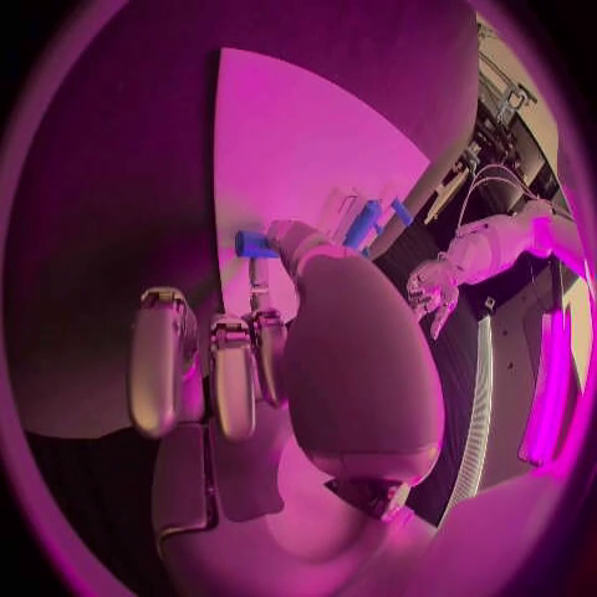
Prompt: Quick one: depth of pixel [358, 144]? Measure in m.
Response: It's 0.118 meters away.

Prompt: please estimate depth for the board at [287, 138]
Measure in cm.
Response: I'd say 8.3 centimeters.

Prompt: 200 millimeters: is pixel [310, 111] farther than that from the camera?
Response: No

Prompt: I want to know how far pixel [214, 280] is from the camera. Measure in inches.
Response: 5.3 inches.

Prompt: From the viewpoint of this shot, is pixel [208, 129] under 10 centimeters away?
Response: Yes

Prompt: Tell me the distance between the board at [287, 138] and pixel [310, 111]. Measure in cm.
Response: Best guess: 2.0 centimeters.

